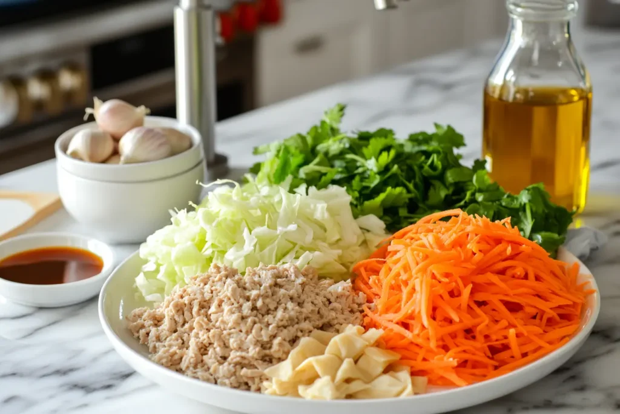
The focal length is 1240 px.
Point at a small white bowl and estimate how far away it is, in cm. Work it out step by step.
Location: (132, 169)
Opposite edges: (56, 161), (201, 151)
Apparent span = √((201 − 56)² + (161 − 151)²) = 145 px
Actual span ≈ 10.4 cm
Depth = focal length × actual span / apparent span = 1240 × 10.4 / 145 = 88.9 cm
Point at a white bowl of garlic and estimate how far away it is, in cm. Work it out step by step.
Location: (128, 171)
Opposite edges: (58, 185), (202, 155)
Apparent span = √((202 − 58)² + (185 − 155)²) = 147 px
Actual span ≈ 10.5 cm
Depth = focal length × actual span / apparent span = 1240 × 10.5 / 147 = 88.6 cm
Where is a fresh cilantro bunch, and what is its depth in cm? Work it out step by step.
Location: (407, 178)
Opposite edges: (255, 148), (570, 217)
Apparent span = √((570 − 255)² + (217 − 148)²) = 322 px
Actual span ≈ 23.1 cm
Depth = focal length × actual span / apparent span = 1240 × 23.1 / 322 = 89.0 cm
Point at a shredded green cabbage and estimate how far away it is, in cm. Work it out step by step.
Location: (258, 234)
Opposite edges: (141, 251), (381, 221)
Apparent span = √((381 − 141)² + (251 − 221)²) = 242 px
Actual span ≈ 16.2 cm
Depth = focal length × actual span / apparent span = 1240 × 16.2 / 242 = 83.0 cm
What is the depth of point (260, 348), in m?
0.72
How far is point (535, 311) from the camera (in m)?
0.75
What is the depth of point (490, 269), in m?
0.77
